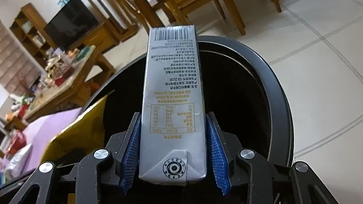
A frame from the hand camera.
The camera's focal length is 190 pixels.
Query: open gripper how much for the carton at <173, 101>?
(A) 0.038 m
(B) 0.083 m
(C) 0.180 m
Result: (A) 0.038 m
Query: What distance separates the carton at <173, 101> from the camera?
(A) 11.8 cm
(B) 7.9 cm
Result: (A) 11.8 cm
